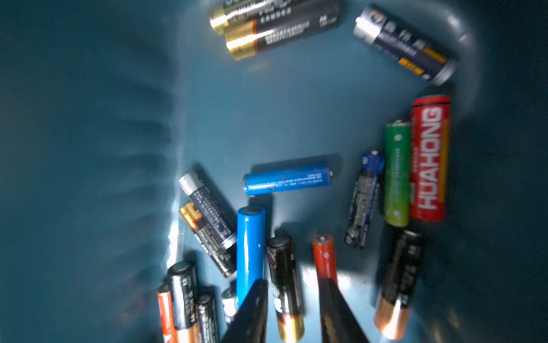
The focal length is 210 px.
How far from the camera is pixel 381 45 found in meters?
0.084

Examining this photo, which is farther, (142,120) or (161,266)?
(161,266)

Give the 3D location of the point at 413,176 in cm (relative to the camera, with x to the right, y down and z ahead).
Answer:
(6.2, 0.2, 9.0)

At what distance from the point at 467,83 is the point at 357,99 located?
0.144 feet

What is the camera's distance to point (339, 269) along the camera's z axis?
0.108 meters

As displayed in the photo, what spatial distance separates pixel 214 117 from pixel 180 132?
19 millimetres

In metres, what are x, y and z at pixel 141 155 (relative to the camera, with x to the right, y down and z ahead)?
(-0.059, -0.007, 0.097)

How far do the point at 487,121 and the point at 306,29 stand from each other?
80mm

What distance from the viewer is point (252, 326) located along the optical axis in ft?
0.226

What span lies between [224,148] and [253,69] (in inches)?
1.52

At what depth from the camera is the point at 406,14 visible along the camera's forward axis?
0.278ft

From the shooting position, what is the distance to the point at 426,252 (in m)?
0.097

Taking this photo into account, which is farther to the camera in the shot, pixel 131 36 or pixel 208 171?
pixel 208 171

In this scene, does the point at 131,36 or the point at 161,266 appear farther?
the point at 161,266

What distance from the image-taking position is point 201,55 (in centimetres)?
10.4

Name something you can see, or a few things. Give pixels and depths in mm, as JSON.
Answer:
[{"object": "batteries", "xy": [286, 180], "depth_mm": 98}, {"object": "red battery", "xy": [429, 157], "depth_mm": 84}, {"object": "black-and-copper battery", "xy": [283, 264], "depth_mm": 102}, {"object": "green battery", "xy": [398, 173], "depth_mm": 90}]

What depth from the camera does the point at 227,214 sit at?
4.41 inches

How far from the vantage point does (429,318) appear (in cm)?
9.5
